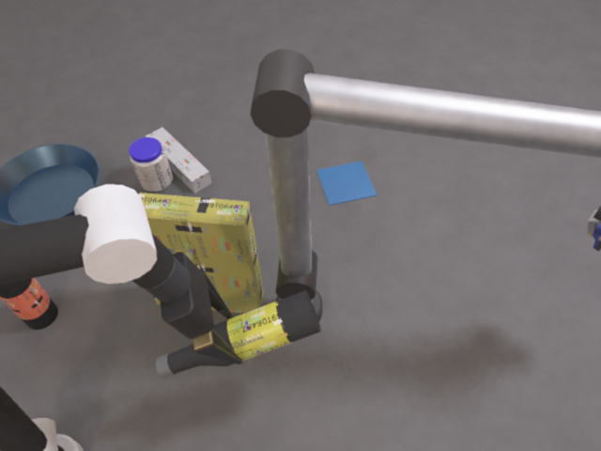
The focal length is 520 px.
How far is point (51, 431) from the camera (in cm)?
75.0
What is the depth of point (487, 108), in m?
0.557
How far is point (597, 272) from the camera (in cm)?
100.5
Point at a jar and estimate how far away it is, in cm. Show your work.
Location: (150, 163)
Opposite edges: (135, 169), (166, 159)
Size in pixels = √((166 − 135)² + (169 − 159)²) = 33 px
Actual size ≈ 6.9 cm
Distance from the camera = focal length × actual size / size in pixels = 520 × 6.9 / 33 = 108.7 cm
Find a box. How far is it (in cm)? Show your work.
Location: (182, 162)
Opposite edges: (170, 167), (187, 151)
Size in pixels = √((187 − 170)² + (167 − 151)²) = 23 px
Actual size ≈ 5.3 cm
Distance from the camera = focal length × actual size / size in pixels = 520 × 5.3 / 23 = 119.8 cm
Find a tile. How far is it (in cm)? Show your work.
Location: (346, 182)
Opposite edges: (323, 187), (368, 178)
Size in pixels = √((368 − 323)² + (187 − 178)²) = 46 px
Actual size ≈ 10.5 cm
Distance from the camera = focal length × actual size / size in pixels = 520 × 10.5 / 46 = 118.7 cm
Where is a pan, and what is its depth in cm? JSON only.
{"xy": [46, 183], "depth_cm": 118.4}
